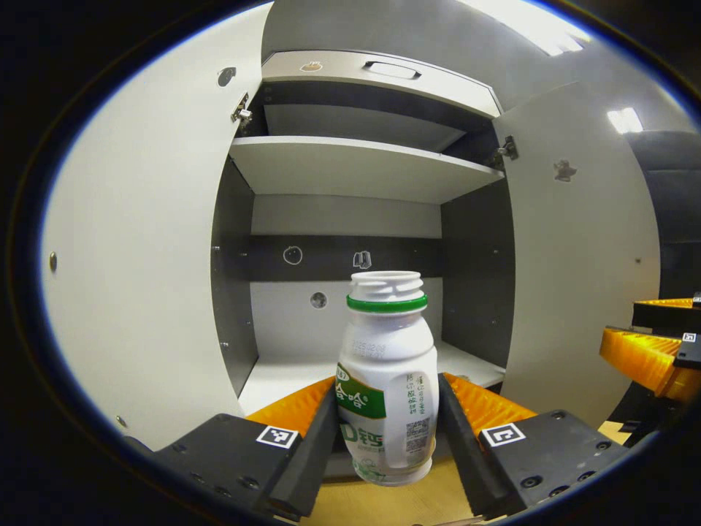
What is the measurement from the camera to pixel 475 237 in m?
0.472

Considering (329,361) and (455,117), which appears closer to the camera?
(455,117)

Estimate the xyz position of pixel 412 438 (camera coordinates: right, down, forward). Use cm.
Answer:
(2.9, 11.1, 9.1)

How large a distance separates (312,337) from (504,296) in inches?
17.78

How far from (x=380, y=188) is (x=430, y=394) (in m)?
0.498

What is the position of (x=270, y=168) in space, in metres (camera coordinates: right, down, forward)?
(-0.156, -0.198, 0.388)

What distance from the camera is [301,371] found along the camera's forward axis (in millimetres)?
457

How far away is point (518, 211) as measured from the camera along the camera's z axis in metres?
0.328

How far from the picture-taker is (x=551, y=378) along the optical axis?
8.99 inches

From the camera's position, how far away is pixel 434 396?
97 millimetres

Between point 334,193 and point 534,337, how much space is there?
553 mm

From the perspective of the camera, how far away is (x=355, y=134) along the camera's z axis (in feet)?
1.696

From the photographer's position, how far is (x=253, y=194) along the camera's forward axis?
0.529m

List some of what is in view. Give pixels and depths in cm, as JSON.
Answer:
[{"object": "open cabinet", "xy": [353, 168], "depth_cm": 40.3}, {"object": "white bottle", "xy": [387, 380], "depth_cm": 9.1}]

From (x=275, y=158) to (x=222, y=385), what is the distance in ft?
1.275

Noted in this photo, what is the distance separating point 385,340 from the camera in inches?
3.80

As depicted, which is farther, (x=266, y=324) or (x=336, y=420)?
(x=266, y=324)

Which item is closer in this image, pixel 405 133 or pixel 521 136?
pixel 521 136
